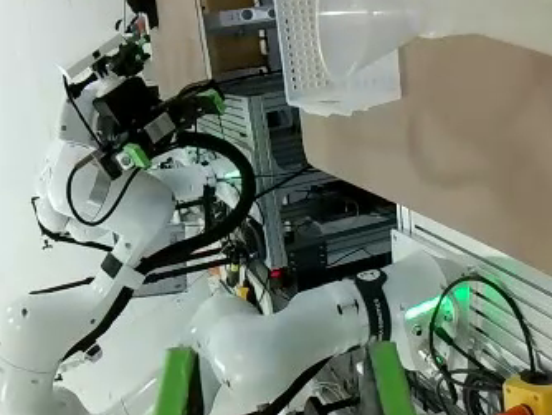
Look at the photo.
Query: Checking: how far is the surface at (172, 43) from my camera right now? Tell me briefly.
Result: The camera is separated from the surface at (172, 43) by 2130 mm.
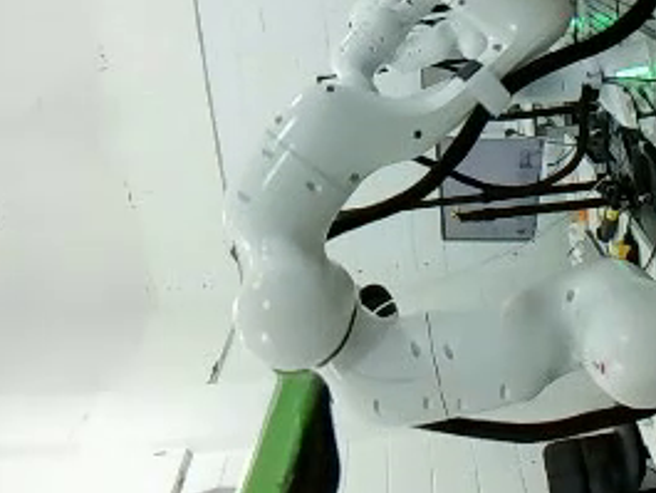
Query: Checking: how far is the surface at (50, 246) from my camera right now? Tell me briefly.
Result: The camera is separated from the surface at (50, 246) by 4916 mm.
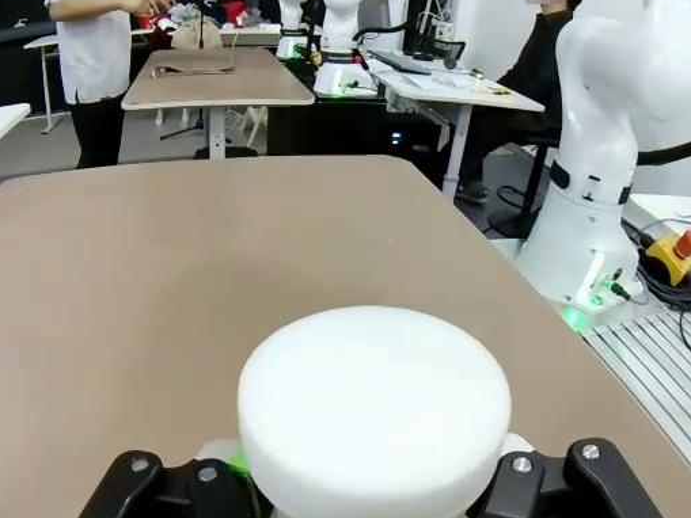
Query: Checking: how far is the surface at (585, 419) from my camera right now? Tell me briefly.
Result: The camera is separated from the surface at (585, 419) by 303 mm.
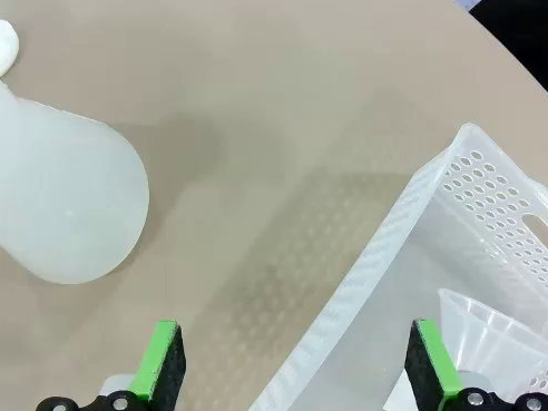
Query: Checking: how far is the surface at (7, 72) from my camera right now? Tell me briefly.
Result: The camera is separated from the surface at (7, 72) by 253 mm.
